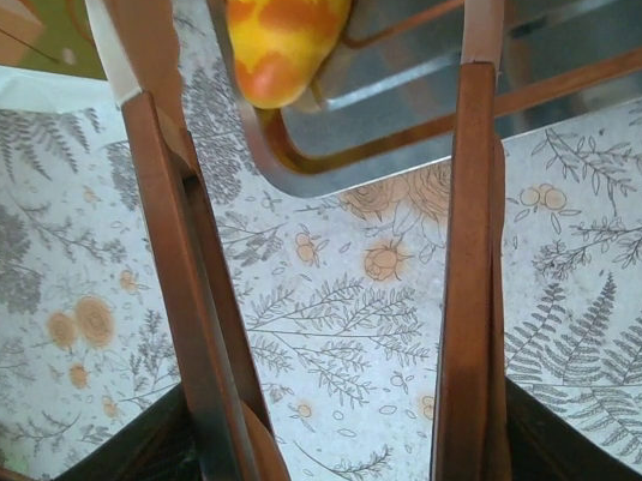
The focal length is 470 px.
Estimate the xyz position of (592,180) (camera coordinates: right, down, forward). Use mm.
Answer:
(116, -26, 195)

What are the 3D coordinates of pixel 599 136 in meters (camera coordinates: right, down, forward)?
(0.117, -0.044, 0.191)

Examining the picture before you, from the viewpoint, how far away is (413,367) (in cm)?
24.6

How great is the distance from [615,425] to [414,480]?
0.353 feet

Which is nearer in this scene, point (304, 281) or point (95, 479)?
point (95, 479)

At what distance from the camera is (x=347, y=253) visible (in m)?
0.251

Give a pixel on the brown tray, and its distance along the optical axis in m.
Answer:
(583, 16), 0.185 m

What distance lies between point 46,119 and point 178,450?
0.329 meters

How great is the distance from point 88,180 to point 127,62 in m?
0.263

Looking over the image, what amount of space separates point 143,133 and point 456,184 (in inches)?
2.44

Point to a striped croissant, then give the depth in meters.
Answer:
(289, 10), 0.203 meters

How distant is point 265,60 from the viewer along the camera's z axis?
214 mm

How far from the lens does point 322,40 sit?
21.4cm

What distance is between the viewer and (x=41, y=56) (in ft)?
0.690

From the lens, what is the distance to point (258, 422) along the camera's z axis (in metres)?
0.091

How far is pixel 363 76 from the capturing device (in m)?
0.229

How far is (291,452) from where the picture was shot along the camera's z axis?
29.1cm

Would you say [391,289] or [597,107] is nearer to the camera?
[597,107]

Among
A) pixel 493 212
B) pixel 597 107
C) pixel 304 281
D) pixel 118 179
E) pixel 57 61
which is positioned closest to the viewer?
pixel 493 212
